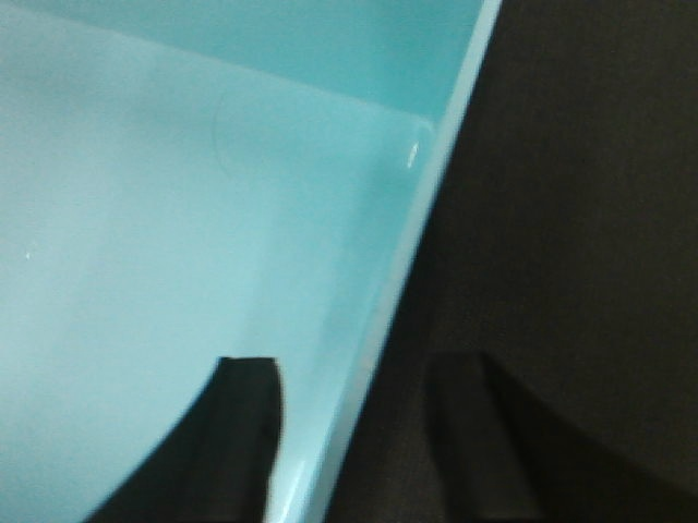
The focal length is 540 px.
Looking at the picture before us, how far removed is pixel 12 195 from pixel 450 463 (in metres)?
0.231

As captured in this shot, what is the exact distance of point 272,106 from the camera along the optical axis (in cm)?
23.8

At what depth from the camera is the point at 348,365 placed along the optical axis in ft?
0.712

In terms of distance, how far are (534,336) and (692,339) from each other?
0.196 feet

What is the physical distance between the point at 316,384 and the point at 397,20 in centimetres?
14.0

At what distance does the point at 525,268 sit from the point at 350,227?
0.074 meters

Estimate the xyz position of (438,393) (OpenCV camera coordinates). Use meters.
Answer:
(0.015, 0.025, 0.090)

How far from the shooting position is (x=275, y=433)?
91 mm

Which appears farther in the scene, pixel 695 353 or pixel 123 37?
pixel 123 37

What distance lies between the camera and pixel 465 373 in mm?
93

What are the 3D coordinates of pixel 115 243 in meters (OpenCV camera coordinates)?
(-0.099, 0.000, 0.229)

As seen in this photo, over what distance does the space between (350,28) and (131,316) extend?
144 mm

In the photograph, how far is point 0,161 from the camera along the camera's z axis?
9.46 inches

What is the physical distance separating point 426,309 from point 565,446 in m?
0.149

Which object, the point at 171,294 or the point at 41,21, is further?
the point at 41,21

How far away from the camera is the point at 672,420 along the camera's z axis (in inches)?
8.20

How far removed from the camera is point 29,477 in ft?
0.699

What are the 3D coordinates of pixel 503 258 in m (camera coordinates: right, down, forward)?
(0.065, 0.006, 0.226)

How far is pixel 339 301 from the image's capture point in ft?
0.725

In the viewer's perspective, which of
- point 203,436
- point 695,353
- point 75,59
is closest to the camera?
point 203,436

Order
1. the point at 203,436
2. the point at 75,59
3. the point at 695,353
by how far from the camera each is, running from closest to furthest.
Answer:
the point at 203,436 < the point at 695,353 < the point at 75,59

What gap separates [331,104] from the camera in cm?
23.7

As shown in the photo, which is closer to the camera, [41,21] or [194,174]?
[194,174]
